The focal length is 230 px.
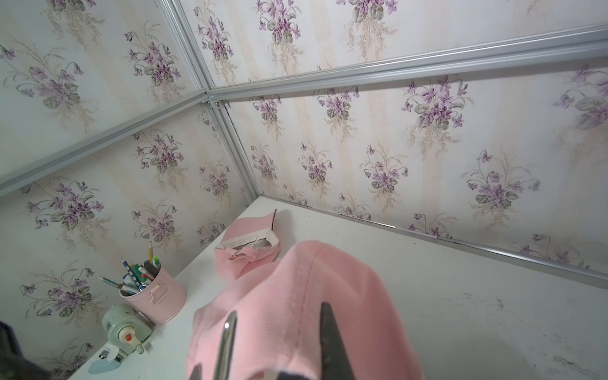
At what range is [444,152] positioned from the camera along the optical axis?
1.586ft

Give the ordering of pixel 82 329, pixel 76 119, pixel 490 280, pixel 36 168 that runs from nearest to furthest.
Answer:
pixel 490 280, pixel 36 168, pixel 76 119, pixel 82 329

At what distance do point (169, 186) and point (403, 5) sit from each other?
29.05 inches

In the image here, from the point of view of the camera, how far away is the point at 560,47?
0.287 meters

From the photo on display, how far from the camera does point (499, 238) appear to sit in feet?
1.674

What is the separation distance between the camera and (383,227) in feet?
2.149

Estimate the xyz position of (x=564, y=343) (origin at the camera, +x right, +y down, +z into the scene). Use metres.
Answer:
(0.410, 0.226, 0.359)

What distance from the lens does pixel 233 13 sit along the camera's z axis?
1.896 feet

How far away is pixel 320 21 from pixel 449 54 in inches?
10.38

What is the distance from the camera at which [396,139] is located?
1.738 ft

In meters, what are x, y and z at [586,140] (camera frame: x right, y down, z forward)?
(0.446, -0.073, 0.348)

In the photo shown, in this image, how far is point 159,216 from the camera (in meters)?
0.727

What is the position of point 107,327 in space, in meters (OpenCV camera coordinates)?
(-0.423, 0.275, 0.529)

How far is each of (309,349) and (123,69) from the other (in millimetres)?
779

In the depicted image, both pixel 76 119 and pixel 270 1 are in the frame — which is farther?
pixel 76 119

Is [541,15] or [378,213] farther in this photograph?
[378,213]

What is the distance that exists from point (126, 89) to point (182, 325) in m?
0.570

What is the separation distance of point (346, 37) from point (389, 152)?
256 millimetres

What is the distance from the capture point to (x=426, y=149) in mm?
502

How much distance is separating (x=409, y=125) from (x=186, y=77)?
25.84 inches

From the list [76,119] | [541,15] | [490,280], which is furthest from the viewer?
[76,119]

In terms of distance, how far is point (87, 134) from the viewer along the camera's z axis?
1.884 feet
